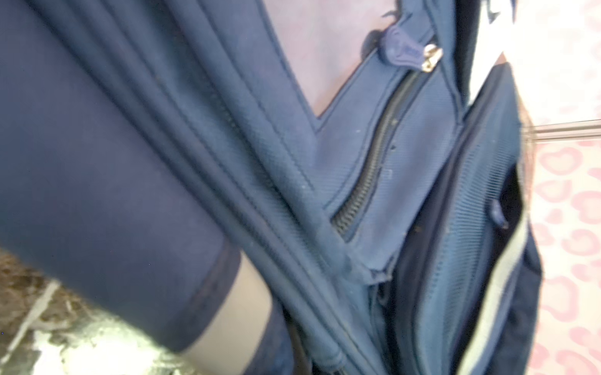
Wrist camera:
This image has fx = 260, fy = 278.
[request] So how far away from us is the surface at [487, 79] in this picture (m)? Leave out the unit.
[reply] 0.180
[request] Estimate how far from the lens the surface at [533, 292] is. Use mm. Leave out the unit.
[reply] 230
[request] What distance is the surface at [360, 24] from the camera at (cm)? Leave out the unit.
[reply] 11.1
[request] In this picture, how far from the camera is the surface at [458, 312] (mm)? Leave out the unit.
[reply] 159
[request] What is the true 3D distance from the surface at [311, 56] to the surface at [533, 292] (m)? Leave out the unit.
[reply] 0.252
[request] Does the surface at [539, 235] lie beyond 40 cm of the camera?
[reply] Yes
